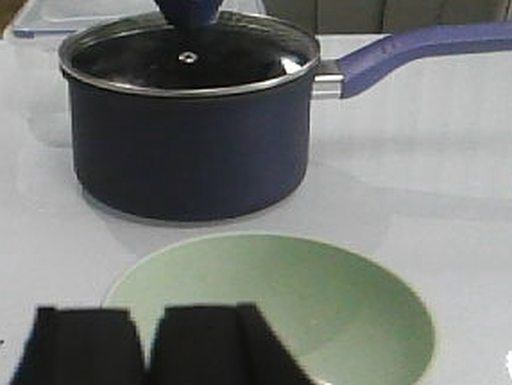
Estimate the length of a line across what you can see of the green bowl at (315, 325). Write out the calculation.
Actual span ≈ 13.2 cm
Opposite edges: (138, 264), (432, 362)
Span in the image = √((432 - 138)² + (362 - 264)²) = 310 px
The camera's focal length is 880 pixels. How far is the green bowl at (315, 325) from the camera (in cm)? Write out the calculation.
Distance = focal length × actual span / span in the image = 880 × 13.2 / 310 = 37.5 cm
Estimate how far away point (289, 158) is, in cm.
56.0
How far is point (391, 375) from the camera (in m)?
0.366
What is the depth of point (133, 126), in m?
0.527
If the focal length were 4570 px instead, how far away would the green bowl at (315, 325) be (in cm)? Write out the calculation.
Distance = focal length × actual span / span in the image = 4570 × 13.2 / 310 = 194.6 cm
